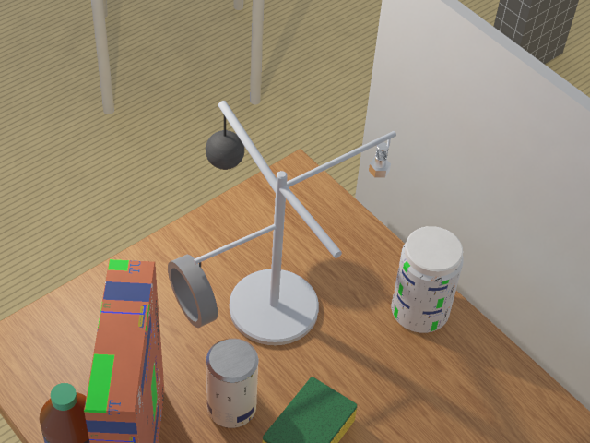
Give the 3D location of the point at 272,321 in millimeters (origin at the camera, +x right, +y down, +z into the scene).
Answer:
(-32, 141, 1606)

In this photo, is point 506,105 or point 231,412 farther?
point 506,105

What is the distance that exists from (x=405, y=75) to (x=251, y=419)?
0.61m

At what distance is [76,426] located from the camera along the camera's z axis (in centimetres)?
135.7

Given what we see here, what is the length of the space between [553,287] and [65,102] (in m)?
1.60

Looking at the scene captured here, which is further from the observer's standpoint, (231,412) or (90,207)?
(90,207)

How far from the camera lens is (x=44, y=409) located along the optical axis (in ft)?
4.50

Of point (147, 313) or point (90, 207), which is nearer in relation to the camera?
point (147, 313)

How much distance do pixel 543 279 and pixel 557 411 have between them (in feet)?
0.90

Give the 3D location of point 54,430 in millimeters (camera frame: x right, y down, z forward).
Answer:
(-286, 248, 1355)

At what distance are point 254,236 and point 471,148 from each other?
44.5cm

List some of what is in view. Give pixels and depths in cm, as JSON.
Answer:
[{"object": "bottle", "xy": [64, 416], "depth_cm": 134.8}]

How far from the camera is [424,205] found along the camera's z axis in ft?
6.34

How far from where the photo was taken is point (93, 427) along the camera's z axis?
1.22 metres

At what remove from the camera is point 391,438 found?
151.3cm

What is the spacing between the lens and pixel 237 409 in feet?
4.83

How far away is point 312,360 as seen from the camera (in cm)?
158.5

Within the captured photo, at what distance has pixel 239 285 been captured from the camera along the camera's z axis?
1644 millimetres
